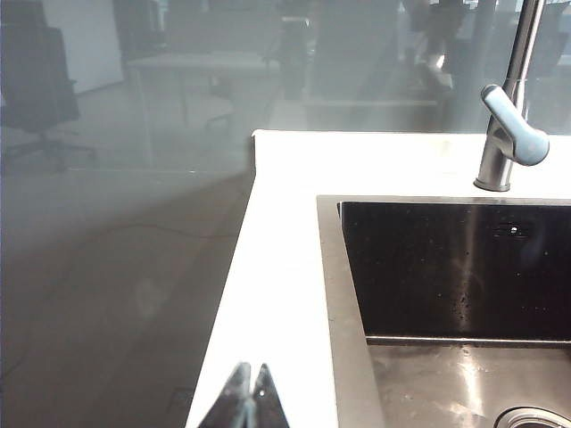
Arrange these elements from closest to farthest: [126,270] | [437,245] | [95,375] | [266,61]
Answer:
[437,245], [266,61], [126,270], [95,375]

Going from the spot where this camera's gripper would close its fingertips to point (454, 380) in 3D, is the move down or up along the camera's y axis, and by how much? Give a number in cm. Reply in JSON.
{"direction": "down", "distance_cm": 16.0}

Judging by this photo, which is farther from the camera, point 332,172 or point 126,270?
point 126,270

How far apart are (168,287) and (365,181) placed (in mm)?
402

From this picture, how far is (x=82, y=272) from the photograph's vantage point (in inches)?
28.49

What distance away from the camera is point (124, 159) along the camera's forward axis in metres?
0.639

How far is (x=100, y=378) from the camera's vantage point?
0.825 metres

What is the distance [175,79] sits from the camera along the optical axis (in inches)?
23.27

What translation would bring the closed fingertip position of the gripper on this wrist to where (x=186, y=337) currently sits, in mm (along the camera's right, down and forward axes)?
(-194, 196, 681)

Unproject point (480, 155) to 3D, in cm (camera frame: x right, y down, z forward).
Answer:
(27.6, -8.8, 60.0)

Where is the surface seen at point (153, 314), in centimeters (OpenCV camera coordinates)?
(-26.1, 18.5, 75.7)

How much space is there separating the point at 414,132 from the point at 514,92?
15.0 centimetres

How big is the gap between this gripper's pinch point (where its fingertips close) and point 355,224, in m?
0.421

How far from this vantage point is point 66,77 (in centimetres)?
59.0

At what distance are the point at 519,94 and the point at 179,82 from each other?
454 millimetres

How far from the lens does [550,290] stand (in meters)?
0.531

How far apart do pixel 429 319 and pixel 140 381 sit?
59.7 cm

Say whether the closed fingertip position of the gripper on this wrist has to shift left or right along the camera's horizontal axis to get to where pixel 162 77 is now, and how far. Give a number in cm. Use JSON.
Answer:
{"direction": "left", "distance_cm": 17.9}

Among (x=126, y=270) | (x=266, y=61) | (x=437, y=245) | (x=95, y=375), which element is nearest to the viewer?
(x=437, y=245)

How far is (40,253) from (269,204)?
0.469m

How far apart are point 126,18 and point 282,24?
0.703 feet

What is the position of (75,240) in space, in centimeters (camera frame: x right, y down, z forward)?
(-37.3, 4.3, 69.8)

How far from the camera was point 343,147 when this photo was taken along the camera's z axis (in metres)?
0.611

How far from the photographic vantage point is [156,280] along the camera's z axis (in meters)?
0.727

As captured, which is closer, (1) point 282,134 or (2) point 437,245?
(2) point 437,245

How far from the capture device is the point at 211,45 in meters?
0.573

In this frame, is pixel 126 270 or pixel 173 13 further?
pixel 126 270
